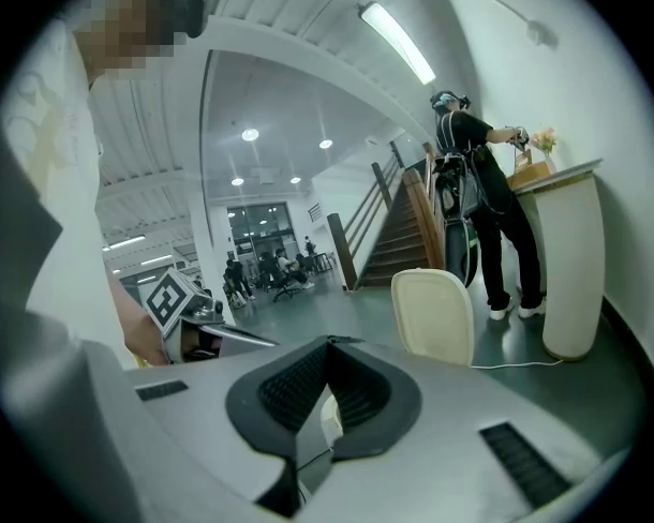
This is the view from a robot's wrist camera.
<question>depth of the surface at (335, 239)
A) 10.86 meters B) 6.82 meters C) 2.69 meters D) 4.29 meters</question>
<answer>C</answer>
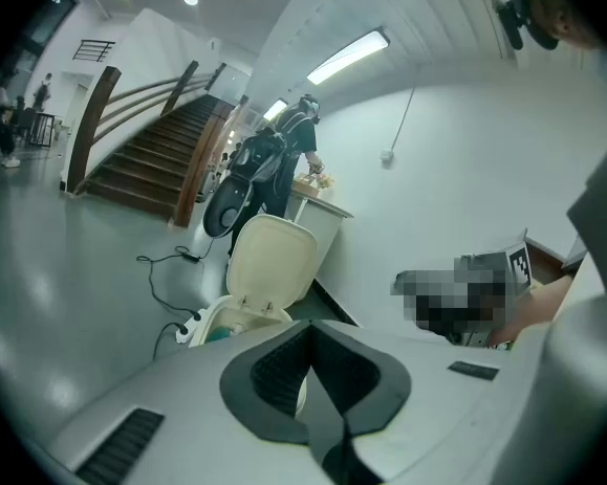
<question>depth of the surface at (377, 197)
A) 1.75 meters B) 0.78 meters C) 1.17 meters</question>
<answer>C</answer>
